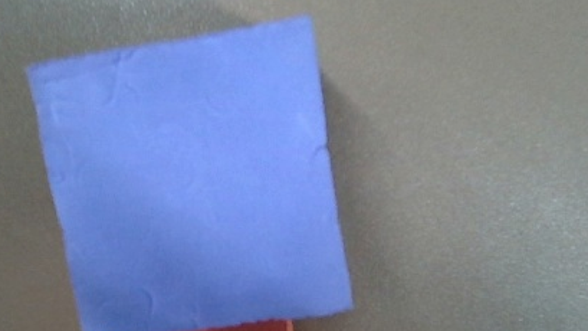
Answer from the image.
What width must the gripper clear to close on the blue block located at (187, 157) (m)?
roughly 0.057 metres
